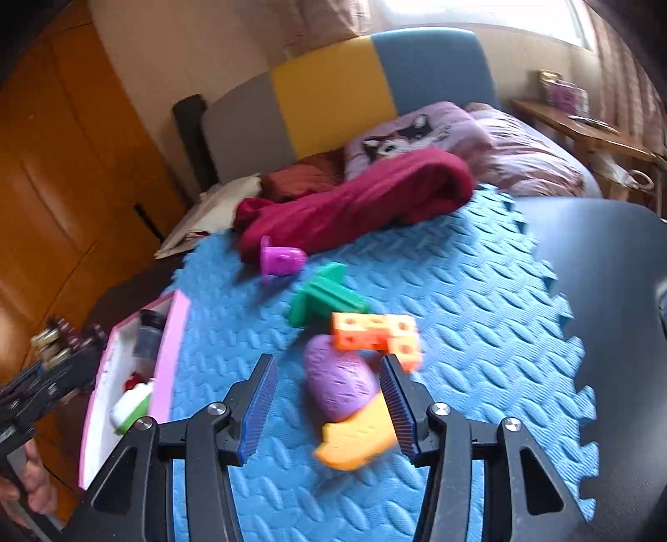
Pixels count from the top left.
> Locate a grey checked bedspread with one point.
Not in the image
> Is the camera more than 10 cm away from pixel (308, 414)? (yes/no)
Yes
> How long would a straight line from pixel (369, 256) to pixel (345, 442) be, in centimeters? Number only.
19.7
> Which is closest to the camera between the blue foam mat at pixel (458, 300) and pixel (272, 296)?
blue foam mat at pixel (458, 300)
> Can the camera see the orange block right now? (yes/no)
Yes
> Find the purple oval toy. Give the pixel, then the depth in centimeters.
(337, 386), 16.2 cm
